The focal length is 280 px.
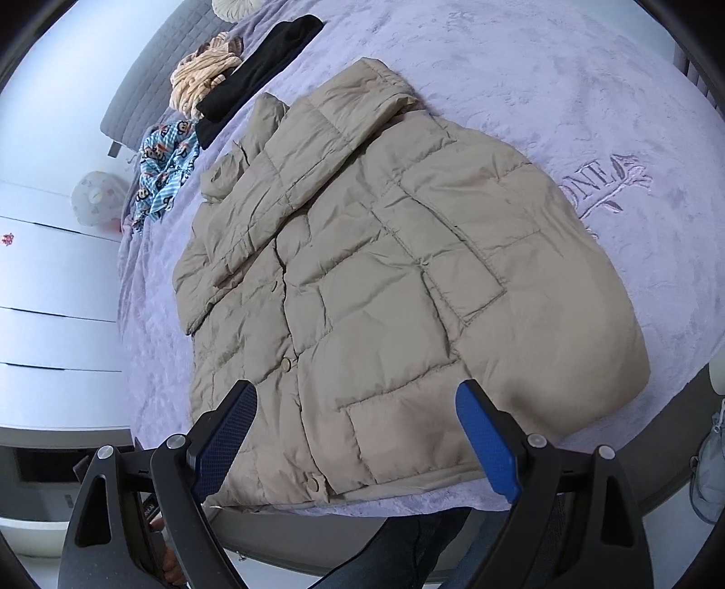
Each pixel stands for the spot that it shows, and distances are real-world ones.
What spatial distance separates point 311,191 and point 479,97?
9.02 inches

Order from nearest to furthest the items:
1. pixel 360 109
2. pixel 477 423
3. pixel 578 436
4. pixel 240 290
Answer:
1. pixel 477 423
2. pixel 578 436
3. pixel 360 109
4. pixel 240 290

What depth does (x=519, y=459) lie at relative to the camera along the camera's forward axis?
61 millimetres

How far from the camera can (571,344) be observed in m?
0.12

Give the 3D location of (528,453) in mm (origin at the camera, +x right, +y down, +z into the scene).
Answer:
(51, 42, 62)

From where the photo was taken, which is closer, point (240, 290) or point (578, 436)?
point (578, 436)

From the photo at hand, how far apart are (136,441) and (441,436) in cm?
112.0

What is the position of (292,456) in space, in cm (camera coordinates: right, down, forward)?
(-5.4, 13.0, 21.7)

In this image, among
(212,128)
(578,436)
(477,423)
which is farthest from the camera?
(212,128)

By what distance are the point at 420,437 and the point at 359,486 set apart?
0.07 meters

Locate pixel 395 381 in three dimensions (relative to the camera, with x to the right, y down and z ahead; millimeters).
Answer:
(28, 50, 187)

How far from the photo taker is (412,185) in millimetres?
227

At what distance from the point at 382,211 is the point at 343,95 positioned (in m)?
0.20

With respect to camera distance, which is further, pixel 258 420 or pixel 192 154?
pixel 192 154

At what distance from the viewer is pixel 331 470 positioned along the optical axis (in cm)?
19.3

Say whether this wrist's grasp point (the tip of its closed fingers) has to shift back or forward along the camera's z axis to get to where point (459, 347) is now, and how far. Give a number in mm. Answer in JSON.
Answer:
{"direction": "forward", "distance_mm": 42}

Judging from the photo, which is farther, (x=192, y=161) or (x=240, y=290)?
(x=192, y=161)

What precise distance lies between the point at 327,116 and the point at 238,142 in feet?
0.70

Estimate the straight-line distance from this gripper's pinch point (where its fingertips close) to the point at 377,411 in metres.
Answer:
0.07

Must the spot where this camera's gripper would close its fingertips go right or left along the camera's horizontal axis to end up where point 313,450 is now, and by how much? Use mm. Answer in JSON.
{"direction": "left", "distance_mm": 35}

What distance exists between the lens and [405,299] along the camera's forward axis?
0.660 ft

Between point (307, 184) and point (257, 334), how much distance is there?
7.22 inches

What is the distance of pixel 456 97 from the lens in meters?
0.24

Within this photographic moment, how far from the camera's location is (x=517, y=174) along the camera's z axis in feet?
0.56

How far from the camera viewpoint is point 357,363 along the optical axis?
0.692ft

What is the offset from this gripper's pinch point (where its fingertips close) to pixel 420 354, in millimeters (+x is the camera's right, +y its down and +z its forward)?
(43, -6, 54)

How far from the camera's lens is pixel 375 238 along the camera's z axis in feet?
0.78
